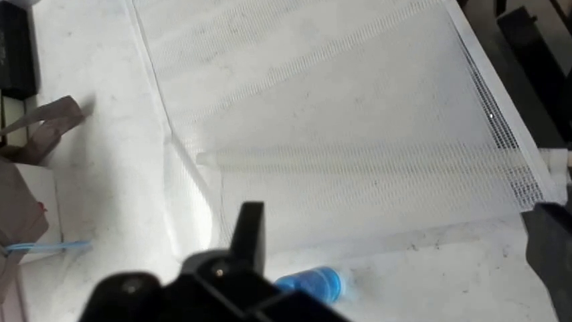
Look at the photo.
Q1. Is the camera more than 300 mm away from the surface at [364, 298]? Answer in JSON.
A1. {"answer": true}

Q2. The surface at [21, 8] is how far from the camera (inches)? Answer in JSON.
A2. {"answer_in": 23.3}

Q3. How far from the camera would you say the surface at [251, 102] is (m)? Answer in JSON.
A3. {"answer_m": 0.466}

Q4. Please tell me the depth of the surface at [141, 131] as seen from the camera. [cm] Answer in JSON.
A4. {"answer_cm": 51.1}

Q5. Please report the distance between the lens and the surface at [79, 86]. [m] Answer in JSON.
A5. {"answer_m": 0.552}

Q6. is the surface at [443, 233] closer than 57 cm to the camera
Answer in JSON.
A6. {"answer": true}

